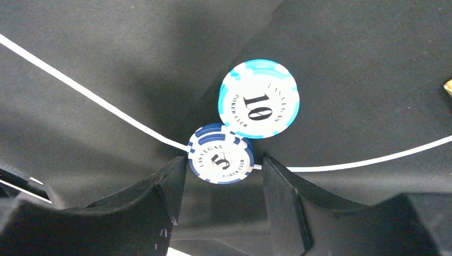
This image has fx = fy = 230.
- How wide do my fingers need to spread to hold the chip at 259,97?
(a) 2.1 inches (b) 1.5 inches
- b
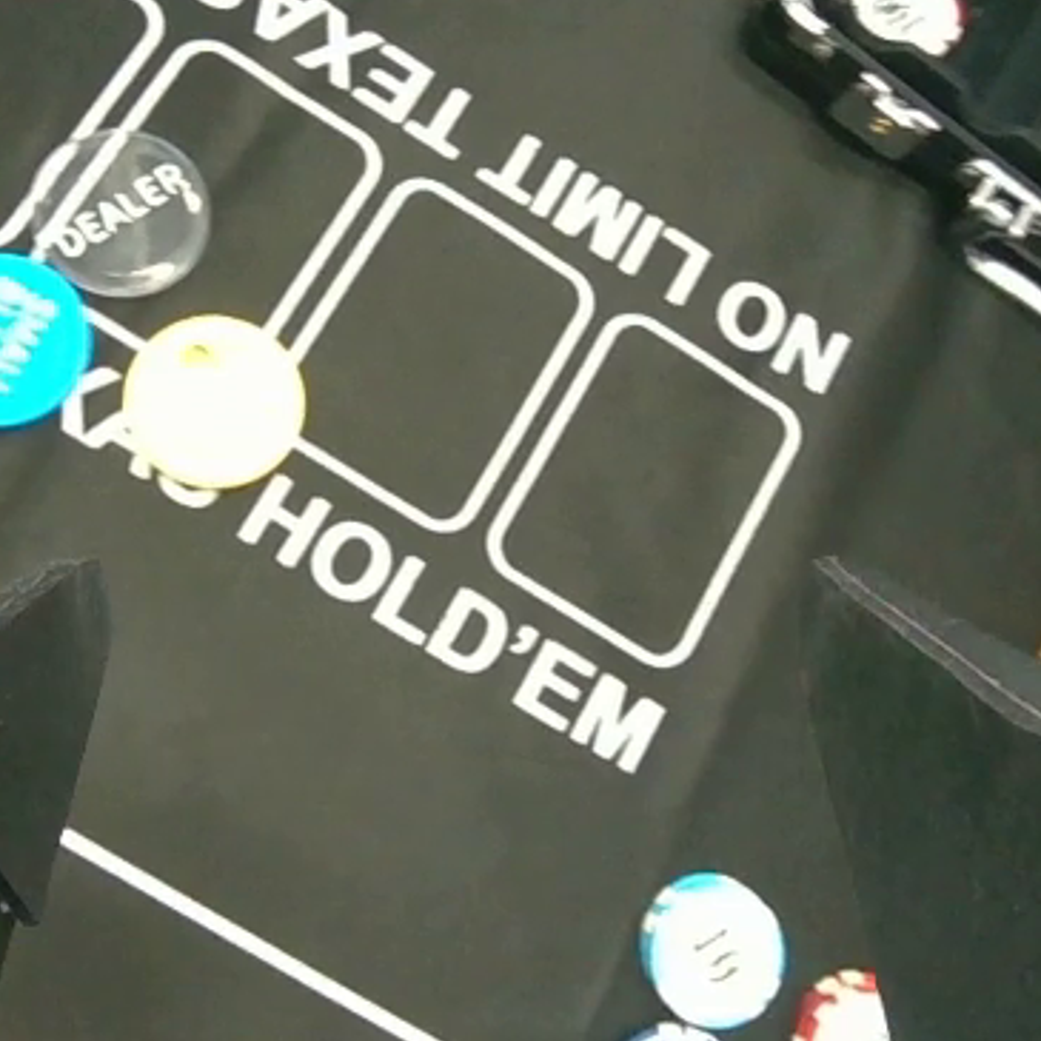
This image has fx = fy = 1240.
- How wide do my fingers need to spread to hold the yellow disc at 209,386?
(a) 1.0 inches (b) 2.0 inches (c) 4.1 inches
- b
